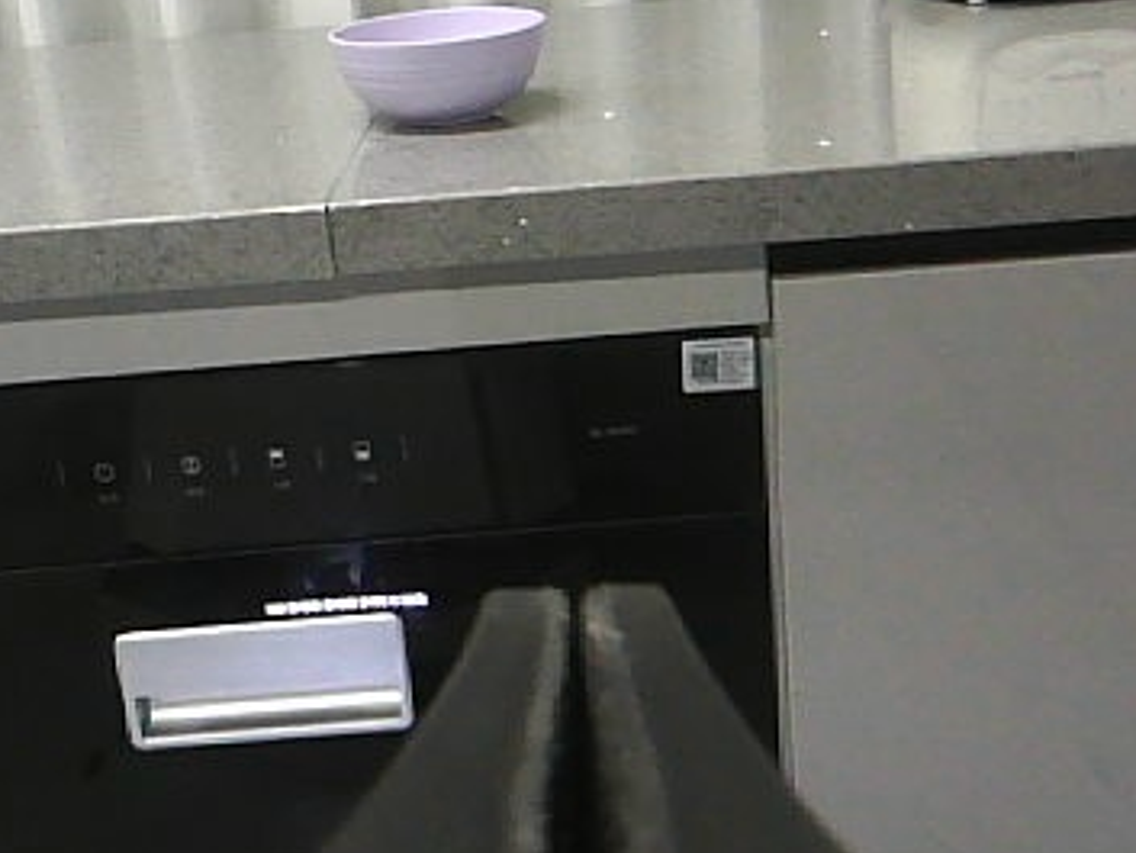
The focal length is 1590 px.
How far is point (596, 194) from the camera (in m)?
0.811
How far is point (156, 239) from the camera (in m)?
0.806
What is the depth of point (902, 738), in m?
0.934
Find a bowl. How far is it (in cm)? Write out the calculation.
Location: (432, 65)
Edges: (339, 65), (532, 65)
Size in pixels = 532 - 339 = 193 px
Physical size ≈ 11.7 cm
Distance from the camera = focal length × physical size / size in pixels = 1590 × 11.7 / 193 = 96.4 cm
